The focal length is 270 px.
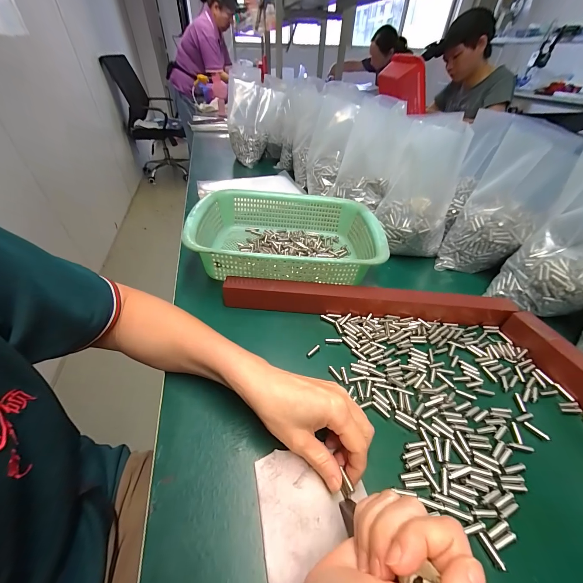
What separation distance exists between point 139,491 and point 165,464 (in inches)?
6.98

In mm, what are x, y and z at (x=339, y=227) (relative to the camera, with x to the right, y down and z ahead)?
(97, -130, 536)

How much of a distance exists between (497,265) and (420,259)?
11.9 cm

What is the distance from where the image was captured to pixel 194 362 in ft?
0.87

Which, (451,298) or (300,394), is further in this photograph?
(451,298)

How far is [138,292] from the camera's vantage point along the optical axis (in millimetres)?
320

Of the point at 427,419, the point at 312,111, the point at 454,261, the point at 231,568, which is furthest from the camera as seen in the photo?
the point at 312,111

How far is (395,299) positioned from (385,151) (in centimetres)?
28.9

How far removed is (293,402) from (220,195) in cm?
41.3

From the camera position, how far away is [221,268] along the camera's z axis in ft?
1.23

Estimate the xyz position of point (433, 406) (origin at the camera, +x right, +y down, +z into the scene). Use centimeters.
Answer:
(15.0, 12.1, 28.1)

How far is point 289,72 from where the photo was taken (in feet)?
5.14

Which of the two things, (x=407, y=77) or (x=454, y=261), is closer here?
(x=454, y=261)

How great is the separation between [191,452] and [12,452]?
12.2 centimetres

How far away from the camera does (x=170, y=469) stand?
228mm

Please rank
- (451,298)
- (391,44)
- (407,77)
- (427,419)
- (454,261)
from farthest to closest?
(391,44), (407,77), (454,261), (451,298), (427,419)

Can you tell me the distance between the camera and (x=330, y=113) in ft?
2.02

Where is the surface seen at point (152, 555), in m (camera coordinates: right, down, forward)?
(-0.099, 0.189, 0.190)

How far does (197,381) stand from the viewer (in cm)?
28.8

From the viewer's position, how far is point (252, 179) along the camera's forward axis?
0.70 metres

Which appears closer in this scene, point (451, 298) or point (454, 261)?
point (451, 298)

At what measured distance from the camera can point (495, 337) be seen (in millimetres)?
364
